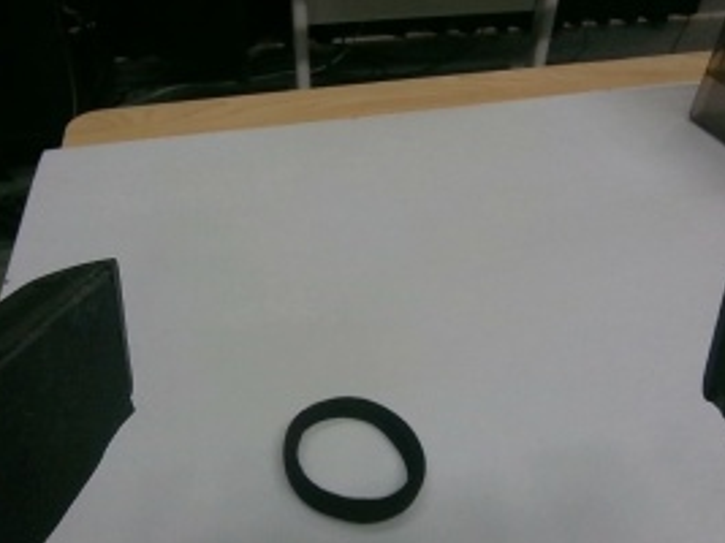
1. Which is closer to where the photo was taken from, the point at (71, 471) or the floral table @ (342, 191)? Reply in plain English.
I can't find the floral table in this picture.
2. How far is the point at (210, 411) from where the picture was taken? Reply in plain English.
Depth: 0.231 m.
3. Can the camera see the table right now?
Yep.
